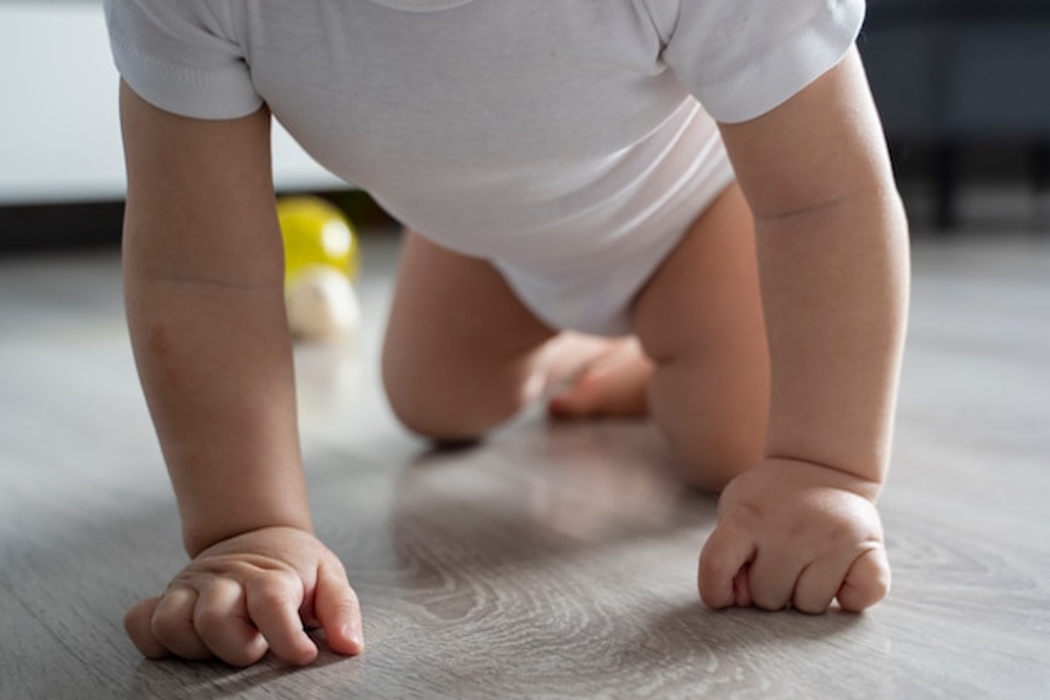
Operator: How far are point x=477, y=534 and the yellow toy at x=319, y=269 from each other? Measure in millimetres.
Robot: I get 674 mm.
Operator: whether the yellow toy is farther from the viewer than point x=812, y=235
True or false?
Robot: true
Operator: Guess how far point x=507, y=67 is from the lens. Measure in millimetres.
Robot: 853 mm, roughly.
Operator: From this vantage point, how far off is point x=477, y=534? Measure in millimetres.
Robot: The camera is 963 mm from point x=477, y=534.
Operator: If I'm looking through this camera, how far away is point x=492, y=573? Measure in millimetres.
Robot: Looks like 906 mm.
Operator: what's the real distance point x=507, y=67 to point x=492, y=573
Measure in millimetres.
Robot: My estimate is 224 mm.
